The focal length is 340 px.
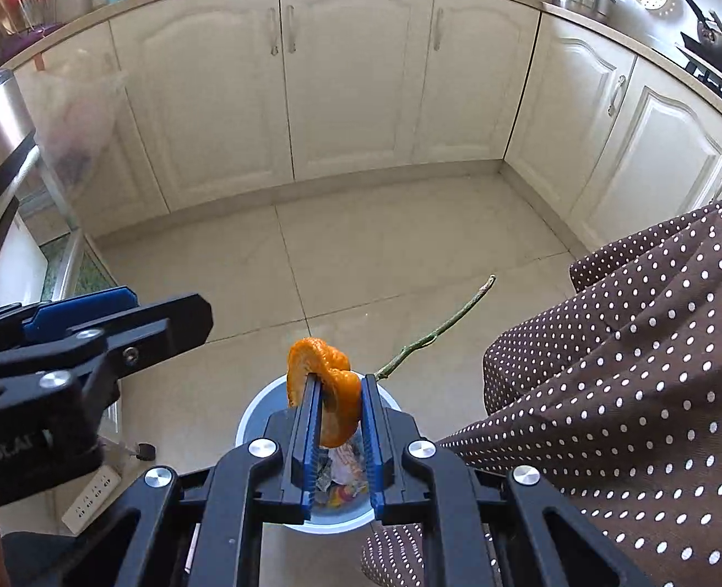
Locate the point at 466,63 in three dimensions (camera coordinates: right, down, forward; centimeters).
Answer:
(35.1, -73.8, 87.6)

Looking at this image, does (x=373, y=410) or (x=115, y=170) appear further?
(x=115, y=170)

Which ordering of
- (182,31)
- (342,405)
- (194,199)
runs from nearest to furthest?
(342,405) < (182,31) < (194,199)

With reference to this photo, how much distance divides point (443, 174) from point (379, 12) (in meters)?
0.693

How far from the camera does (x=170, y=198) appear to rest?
93.2 centimetres

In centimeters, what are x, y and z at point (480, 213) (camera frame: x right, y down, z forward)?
(43.4, -28.8, 115.8)

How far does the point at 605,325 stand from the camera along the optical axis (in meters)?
0.197

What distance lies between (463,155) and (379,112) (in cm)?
42.1

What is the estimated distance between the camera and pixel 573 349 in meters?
0.232

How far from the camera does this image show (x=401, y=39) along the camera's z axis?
2.513 feet

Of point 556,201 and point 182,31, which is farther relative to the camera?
point 556,201

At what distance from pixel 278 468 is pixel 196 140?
998 millimetres

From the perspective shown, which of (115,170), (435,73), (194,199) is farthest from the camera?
(194,199)

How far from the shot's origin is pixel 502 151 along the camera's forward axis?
123.7cm

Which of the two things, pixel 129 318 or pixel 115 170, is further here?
pixel 115 170

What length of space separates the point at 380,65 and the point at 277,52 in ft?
0.974

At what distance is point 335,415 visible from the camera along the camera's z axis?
0.367 ft

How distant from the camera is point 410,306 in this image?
90.3 cm

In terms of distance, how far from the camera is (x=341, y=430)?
11.3 cm

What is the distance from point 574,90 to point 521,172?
441 millimetres

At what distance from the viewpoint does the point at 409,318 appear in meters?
0.879

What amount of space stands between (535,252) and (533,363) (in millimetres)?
914

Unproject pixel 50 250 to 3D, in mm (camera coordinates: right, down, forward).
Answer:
(-671, -99, 506)
